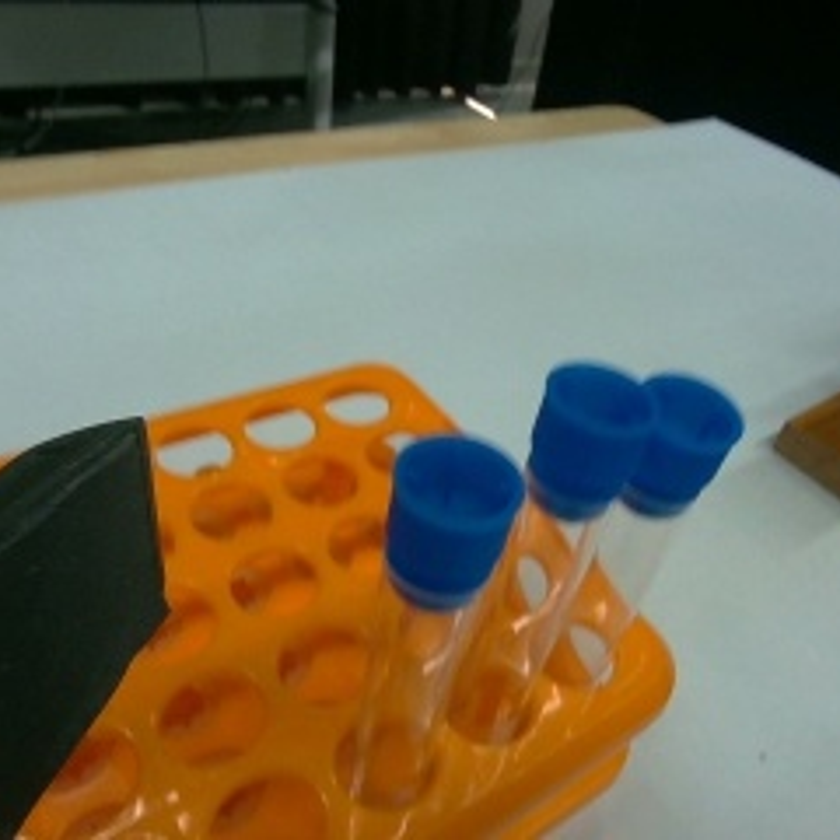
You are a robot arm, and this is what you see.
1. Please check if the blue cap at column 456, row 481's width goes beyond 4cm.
no
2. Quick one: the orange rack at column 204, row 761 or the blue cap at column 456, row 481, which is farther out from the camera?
the orange rack
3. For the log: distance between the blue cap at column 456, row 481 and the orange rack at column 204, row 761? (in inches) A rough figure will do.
roughly 3in
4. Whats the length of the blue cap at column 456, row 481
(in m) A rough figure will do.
roughly 0.02m
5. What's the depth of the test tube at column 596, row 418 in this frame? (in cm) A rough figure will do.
roughly 11cm
